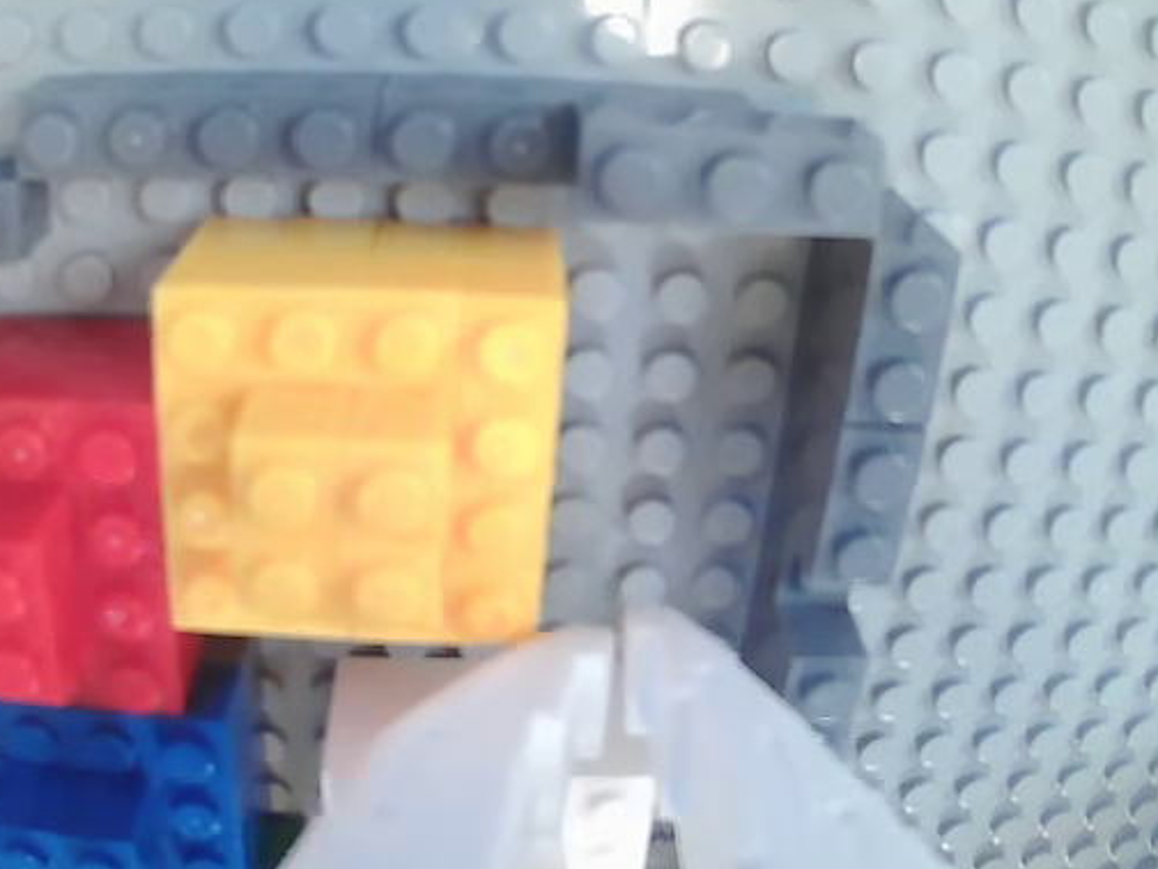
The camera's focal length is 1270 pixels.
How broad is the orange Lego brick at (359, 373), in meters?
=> 0.032
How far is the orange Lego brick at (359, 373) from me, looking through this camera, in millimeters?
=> 99
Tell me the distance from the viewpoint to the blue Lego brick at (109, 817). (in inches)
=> 4.3
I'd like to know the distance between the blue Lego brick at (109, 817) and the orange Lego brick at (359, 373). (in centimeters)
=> 5.1
